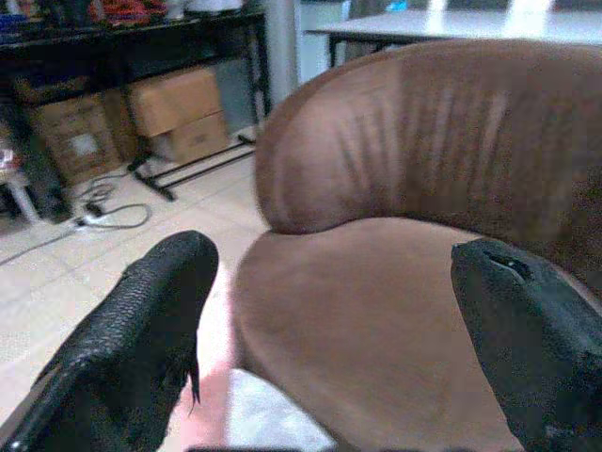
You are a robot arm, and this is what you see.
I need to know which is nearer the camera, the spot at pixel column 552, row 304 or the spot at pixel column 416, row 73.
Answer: the spot at pixel column 552, row 304
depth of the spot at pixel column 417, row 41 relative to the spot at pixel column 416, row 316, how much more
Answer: 37.8 centimeters
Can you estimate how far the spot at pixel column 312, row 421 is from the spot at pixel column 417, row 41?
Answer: 91.5 centimeters
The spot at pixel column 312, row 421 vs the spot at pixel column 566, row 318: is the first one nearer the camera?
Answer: no
